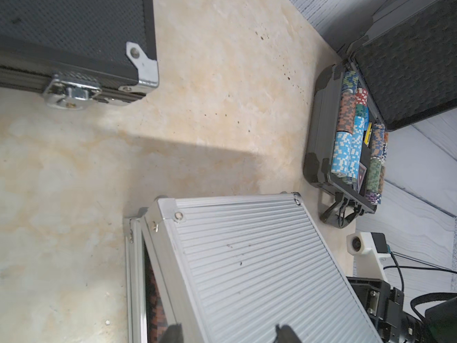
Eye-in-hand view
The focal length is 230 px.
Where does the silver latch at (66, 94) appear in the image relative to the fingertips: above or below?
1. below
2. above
2
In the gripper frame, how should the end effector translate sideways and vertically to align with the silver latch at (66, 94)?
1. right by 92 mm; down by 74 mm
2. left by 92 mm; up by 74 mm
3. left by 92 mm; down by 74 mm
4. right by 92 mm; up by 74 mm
2
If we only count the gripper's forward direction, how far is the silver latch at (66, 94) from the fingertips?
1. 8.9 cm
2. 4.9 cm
1
